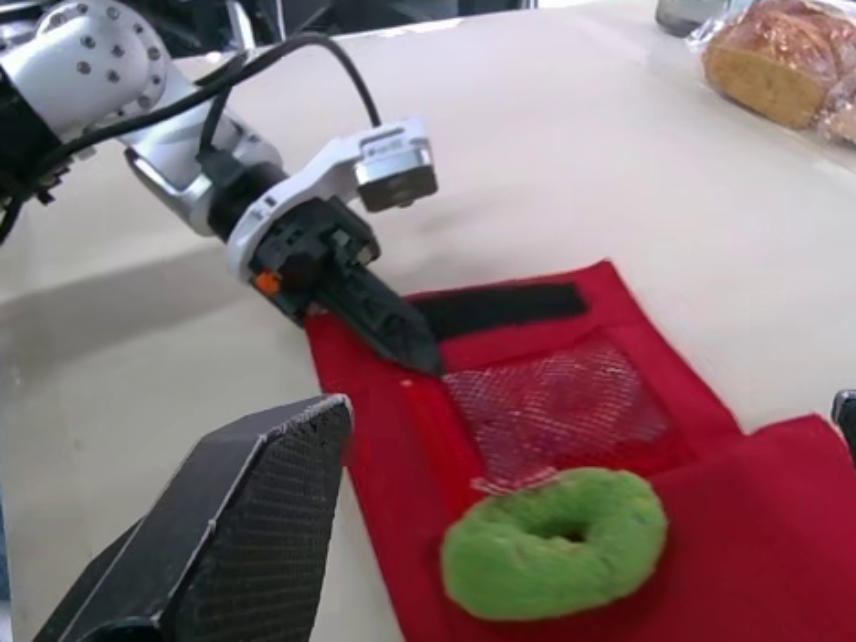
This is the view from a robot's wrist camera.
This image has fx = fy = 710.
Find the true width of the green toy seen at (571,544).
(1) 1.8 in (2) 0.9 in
1
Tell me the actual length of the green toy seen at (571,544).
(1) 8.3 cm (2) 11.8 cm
1
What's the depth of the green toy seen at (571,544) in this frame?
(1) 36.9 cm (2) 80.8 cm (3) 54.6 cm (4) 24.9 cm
4
